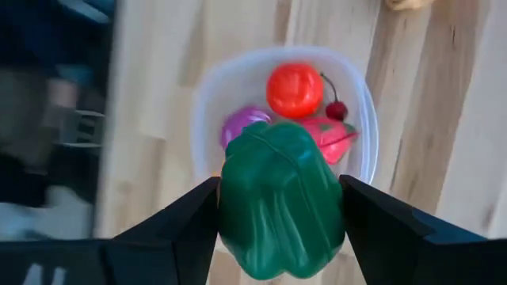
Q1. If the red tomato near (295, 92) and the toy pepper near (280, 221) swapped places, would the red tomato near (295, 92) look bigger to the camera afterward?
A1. yes

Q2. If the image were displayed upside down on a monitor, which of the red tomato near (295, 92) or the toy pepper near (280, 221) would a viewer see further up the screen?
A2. the toy pepper

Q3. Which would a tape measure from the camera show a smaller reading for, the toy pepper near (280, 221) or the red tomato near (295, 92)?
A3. the toy pepper

